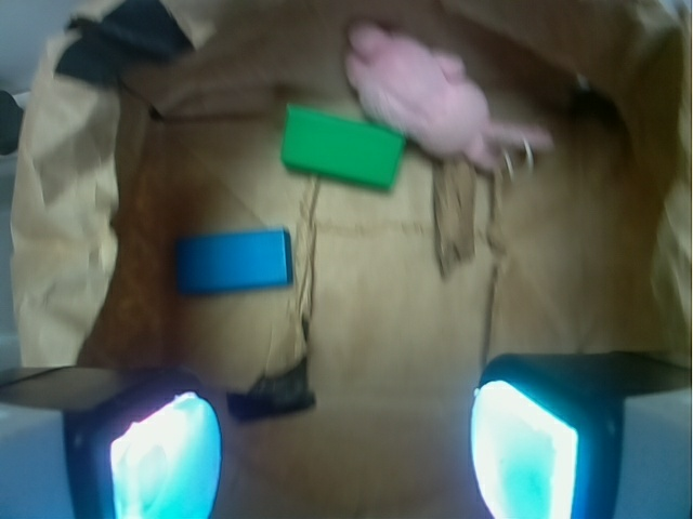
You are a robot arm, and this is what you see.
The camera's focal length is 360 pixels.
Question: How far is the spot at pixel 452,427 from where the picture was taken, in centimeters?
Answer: Estimated at 20.0 cm.

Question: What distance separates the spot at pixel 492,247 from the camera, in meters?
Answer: Somewhere near 0.198 m.

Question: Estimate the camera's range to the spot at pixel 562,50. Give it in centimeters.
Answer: Its depth is about 13.7 cm.

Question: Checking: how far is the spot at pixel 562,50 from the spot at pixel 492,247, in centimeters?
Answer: Best guess: 10.0 cm.

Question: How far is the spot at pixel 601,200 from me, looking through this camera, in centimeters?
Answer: Roughly 18.6 cm from the viewpoint.

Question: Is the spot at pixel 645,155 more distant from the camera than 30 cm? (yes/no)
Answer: No.

